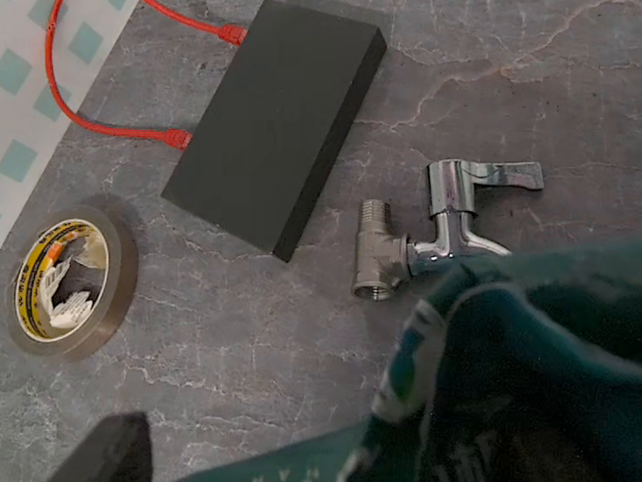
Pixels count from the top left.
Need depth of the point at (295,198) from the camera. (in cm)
37.3 cm

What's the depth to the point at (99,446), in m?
0.083 m

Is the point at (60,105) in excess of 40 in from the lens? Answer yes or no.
No

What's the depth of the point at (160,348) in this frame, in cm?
41.1 cm

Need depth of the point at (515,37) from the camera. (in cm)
37.3 cm

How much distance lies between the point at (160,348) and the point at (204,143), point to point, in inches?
5.1 in

